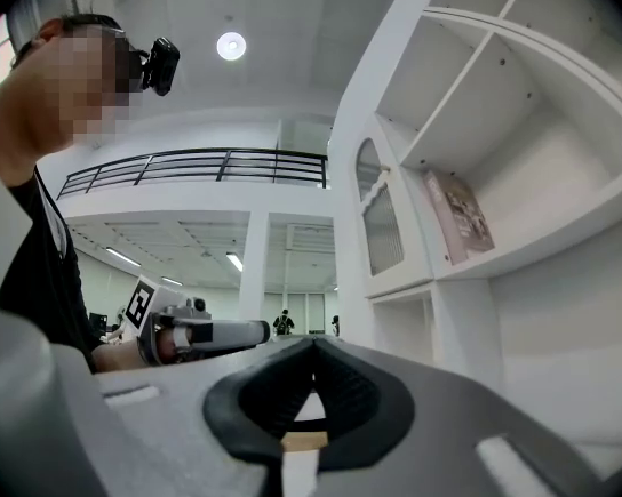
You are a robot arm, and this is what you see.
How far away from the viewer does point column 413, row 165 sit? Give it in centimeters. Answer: 42.0 cm
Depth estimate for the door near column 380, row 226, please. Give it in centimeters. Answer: 52.7 cm
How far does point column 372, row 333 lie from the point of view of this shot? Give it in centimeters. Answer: 52.0 cm
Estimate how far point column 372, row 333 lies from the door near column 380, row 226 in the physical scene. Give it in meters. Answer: 0.353 m
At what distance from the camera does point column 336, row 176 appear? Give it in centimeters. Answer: 200.0 cm
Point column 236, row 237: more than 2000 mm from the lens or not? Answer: yes
